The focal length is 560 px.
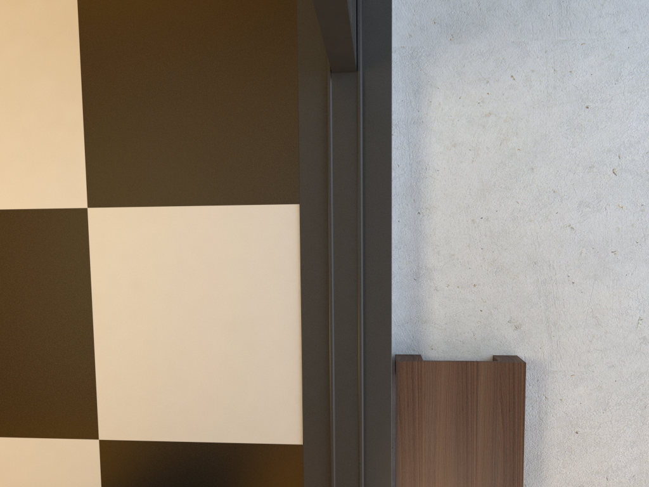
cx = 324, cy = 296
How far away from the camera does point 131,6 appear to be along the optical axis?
4.89ft

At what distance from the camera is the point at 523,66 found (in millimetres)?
1536

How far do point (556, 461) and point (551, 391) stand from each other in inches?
8.2

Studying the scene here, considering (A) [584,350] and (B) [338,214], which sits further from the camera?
(A) [584,350]

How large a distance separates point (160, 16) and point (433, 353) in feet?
3.91

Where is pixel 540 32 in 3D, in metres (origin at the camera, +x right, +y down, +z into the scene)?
(0.59, -0.72, 1.52)

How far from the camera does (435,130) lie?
62.0 inches

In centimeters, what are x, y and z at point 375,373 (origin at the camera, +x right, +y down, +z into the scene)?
(14, 21, 152)

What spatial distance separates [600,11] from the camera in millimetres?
1505

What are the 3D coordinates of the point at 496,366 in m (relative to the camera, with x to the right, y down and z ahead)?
(0.47, 0.19, 1.52)

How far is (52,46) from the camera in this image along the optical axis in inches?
59.9

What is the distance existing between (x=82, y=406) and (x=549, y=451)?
1.36 metres

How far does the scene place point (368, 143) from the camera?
4.79 ft

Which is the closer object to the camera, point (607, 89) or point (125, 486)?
point (607, 89)

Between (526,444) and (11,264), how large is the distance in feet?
5.15

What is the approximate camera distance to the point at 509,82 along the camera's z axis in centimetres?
154

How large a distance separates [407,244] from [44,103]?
1.08 metres

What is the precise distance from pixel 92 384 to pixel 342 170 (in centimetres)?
93

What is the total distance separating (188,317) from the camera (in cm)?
156

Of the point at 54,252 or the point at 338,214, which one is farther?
the point at 54,252

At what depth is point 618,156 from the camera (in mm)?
1535
